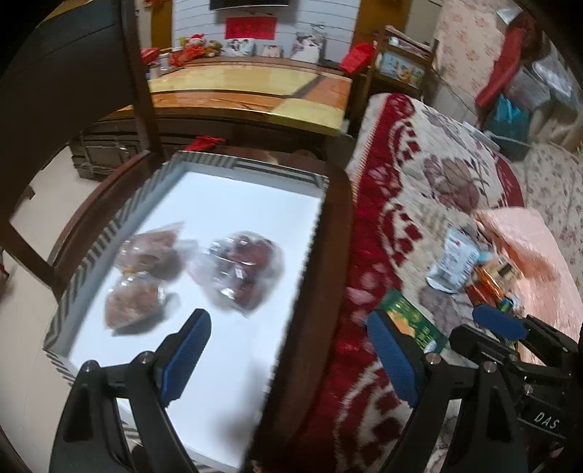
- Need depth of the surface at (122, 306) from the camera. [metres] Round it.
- 0.16 m.
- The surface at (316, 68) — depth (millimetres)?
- 1158 mm.
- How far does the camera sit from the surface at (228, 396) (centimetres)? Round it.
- 15 cm.
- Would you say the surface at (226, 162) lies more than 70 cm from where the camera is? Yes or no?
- No.
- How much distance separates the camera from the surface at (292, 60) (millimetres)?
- 1311 mm.
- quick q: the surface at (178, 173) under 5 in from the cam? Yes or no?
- No.
